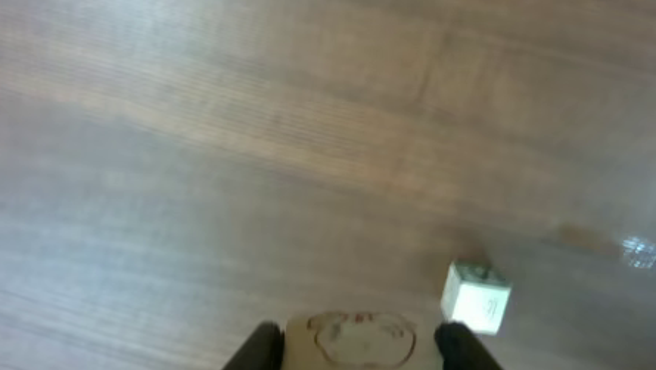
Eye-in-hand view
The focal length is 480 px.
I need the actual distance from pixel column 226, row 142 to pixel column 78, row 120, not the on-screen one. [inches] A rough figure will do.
Around 3 in.

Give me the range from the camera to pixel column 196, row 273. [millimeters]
Roughly 308 mm.

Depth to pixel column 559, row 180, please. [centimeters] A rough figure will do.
It's 28 cm away.

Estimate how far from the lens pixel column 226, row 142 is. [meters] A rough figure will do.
About 0.29 m from the camera.

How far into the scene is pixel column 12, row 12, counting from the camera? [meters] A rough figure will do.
It's about 0.27 m away.

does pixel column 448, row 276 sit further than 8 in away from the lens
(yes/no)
Yes

